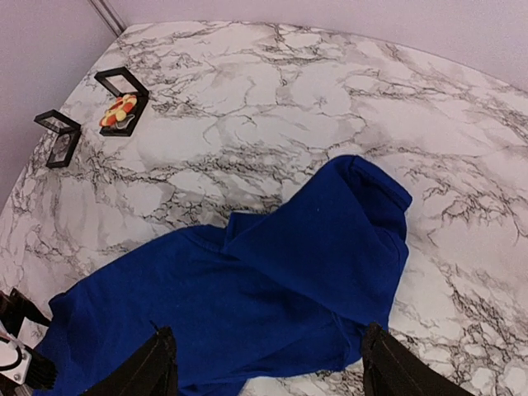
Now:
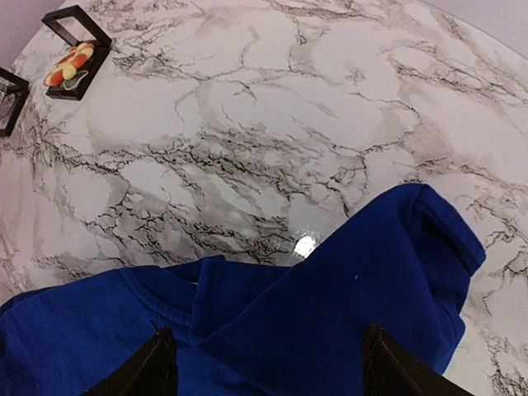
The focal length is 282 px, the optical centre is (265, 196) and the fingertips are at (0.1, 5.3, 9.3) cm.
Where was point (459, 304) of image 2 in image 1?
[403, 235]
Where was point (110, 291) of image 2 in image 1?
[170, 242]
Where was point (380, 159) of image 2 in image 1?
[338, 152]
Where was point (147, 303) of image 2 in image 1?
[196, 241]
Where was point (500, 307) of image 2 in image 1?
[444, 241]
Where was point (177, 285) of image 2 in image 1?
[213, 231]
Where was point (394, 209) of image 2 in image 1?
[335, 170]
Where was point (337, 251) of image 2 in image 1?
[304, 197]
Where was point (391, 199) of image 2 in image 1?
[333, 164]
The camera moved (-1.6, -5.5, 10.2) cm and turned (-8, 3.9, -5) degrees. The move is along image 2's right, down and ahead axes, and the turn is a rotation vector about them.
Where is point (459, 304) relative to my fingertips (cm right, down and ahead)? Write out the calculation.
Match in image 1: (403, 235)
Lens distortion: too large to triangulate
Depth ≈ 12.9 cm
Right of the camera ≈ 11.4 cm
Down from the camera ≈ 6.3 cm
Offset = (right, down, depth) - fingertips = (11.4, 6.3, 12.9) - (0.1, 5.3, 9.3) = (11.3, 1.0, 3.6) cm
Between the fingers? no
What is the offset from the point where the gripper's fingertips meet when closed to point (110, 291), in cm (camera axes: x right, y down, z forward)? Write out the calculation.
Match in image 1: (170, 242)
Lens distortion: too large to triangulate
Depth ≈ 14.3 cm
Right of the camera ≈ -9.2 cm
Down from the camera ≈ 5.6 cm
Offset = (right, down, depth) - fingertips = (-9.2, 5.6, 14.3) - (0.1, 5.3, 9.3) = (-9.3, 0.3, 5.0) cm
Between the fingers? no
